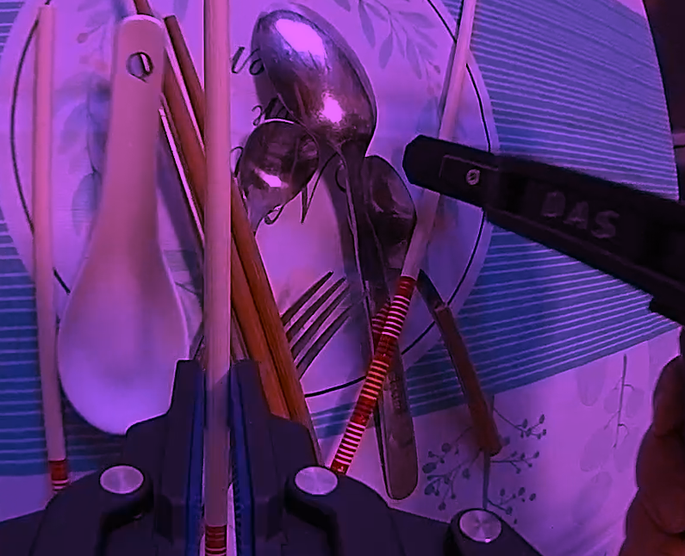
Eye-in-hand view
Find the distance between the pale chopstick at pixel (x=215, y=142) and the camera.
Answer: roughly 113 mm
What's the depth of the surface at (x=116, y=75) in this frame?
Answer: roughly 122 mm
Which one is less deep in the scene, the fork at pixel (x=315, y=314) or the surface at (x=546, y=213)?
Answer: the surface at (x=546, y=213)
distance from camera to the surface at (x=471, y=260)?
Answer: roughly 227 mm
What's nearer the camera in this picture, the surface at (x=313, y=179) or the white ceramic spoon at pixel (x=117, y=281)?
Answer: the white ceramic spoon at pixel (x=117, y=281)
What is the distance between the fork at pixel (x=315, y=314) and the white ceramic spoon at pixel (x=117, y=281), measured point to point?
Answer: roughly 71 mm
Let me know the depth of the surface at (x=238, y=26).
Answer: roughly 172 mm
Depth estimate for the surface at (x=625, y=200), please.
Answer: roughly 97 mm
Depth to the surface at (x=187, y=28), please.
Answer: roughly 162 mm
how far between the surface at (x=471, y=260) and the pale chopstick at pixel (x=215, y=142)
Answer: roughly 144 mm
